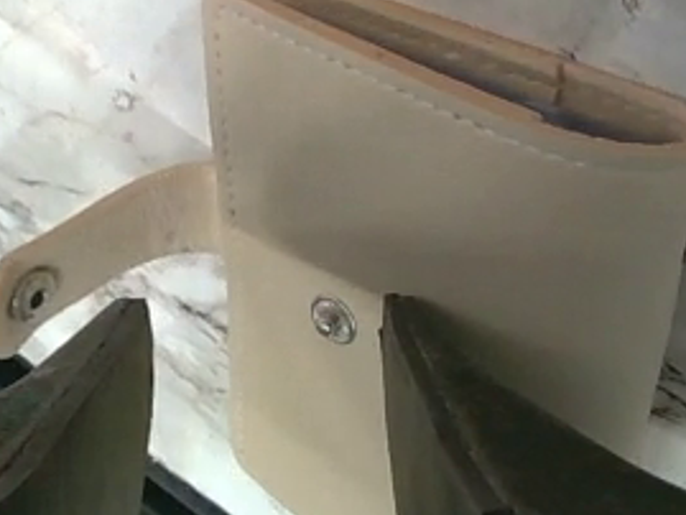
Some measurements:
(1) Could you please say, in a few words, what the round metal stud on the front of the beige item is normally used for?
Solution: Snapping the strap shut
(2) What is the depth value of the spot at (118, 368), in mm? Use a full sentence.
Solution: The camera sees the spot at (118, 368) at a depth of 118 millimetres.
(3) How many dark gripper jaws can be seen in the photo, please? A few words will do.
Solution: Two jaws
(4) depth from camera for the spot at (42, 503)
(in mm) Use a full sentence.
Solution: The distance from the camera to the spot at (42, 503) comes out to 85 millimetres.
(5) What is the depth value of the card holder at (452, 184), in mm? Use a full sentence.
Solution: The card holder at (452, 184) sits 130 millimetres from the camera.
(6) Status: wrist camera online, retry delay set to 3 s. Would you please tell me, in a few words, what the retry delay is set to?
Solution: 3 s
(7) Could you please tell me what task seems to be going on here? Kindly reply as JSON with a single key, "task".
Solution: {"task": "handling a beige wallet-like holder with an unfastened strap"}
